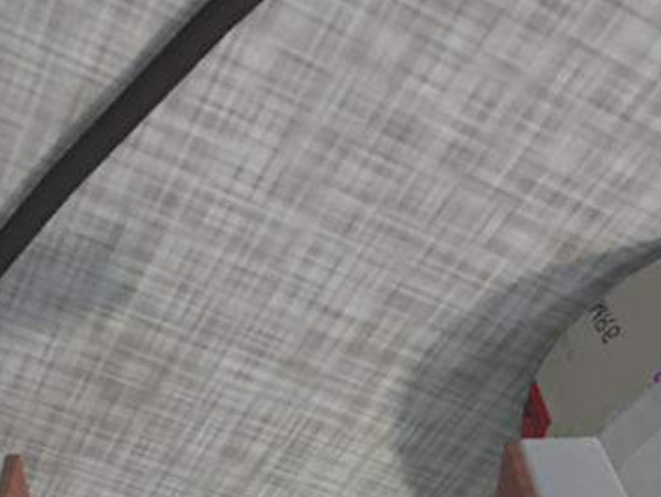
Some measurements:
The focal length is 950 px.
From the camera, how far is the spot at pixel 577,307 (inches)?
Around 7.4 inches.
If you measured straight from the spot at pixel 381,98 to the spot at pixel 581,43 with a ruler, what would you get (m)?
My estimate is 0.033 meters.
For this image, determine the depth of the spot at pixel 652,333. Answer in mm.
Looks like 168 millimeters.
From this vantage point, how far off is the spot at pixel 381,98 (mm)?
Roughly 161 millimeters.
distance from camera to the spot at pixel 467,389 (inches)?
It's roughly 7.8 inches from the lens.
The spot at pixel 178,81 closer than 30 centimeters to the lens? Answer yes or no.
Yes
